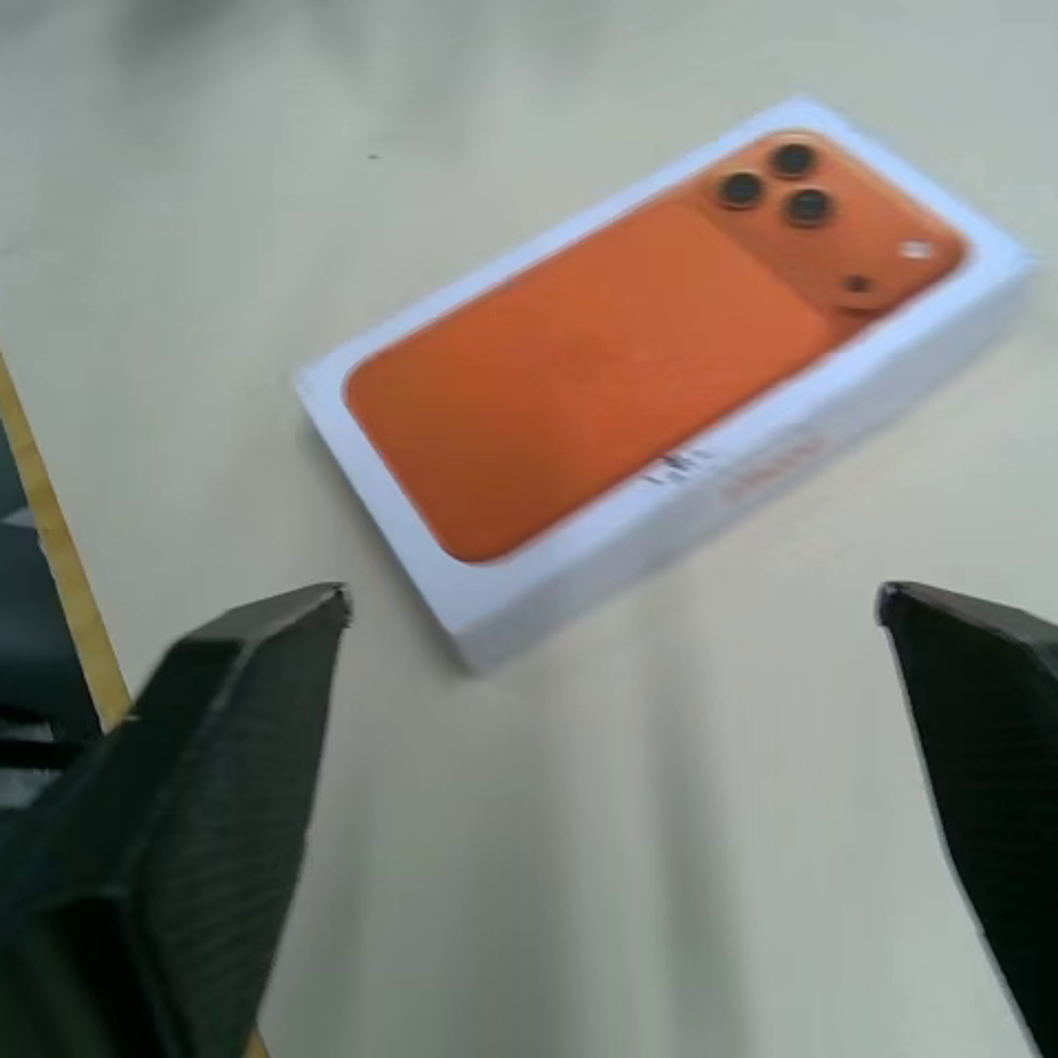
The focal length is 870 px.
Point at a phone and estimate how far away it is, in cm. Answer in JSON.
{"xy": [541, 395], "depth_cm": 20.5}
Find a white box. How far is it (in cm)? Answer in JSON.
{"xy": [501, 605], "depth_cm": 18.0}
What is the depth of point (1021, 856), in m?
0.071
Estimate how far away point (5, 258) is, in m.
0.319
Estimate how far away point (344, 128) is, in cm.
31.8
